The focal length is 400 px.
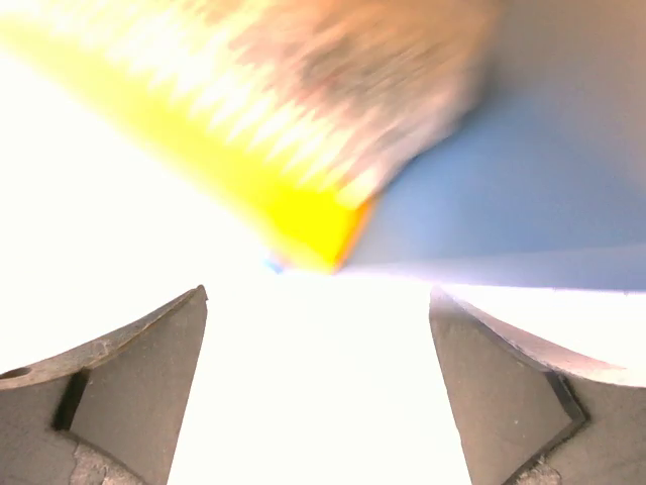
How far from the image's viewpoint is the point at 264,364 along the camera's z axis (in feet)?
0.92

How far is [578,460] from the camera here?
65 millimetres

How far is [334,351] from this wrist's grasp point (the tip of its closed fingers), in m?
0.16

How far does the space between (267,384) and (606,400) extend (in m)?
0.25

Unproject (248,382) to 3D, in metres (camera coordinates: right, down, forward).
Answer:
(-0.051, 0.097, 0.276)

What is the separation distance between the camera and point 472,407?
0.11 m

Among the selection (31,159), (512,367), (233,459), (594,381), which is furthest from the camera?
(233,459)

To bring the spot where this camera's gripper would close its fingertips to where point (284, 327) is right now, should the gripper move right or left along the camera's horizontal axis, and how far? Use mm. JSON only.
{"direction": "left", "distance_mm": 25}

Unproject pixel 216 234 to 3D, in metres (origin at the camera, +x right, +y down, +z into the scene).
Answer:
(-0.073, -0.006, 0.277)

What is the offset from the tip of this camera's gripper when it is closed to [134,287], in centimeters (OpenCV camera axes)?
(-12.1, 0.8, 10.9)

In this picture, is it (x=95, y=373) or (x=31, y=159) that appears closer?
(x=95, y=373)

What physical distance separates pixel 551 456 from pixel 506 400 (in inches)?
0.66

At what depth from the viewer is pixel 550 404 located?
0.07m

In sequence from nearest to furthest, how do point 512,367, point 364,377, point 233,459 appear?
point 512,367 → point 233,459 → point 364,377

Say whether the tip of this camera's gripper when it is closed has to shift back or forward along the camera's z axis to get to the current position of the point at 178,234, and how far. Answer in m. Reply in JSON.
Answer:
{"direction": "forward", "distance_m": 0.120}

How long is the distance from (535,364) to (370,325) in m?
0.23

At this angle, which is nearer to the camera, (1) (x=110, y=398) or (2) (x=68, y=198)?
(1) (x=110, y=398)

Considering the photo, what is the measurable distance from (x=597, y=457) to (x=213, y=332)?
242 mm

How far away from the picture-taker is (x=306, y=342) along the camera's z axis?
0.29 m

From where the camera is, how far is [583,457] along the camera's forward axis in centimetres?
6.4

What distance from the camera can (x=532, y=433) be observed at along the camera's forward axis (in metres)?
0.08

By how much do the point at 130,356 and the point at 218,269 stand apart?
0.614ft

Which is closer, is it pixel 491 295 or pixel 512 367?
pixel 512 367

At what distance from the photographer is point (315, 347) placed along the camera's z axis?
293 millimetres

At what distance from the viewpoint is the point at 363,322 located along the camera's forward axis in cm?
30.6

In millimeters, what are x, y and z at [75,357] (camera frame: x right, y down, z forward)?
(-54, 25, 86)

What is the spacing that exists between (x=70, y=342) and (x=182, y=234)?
95 millimetres
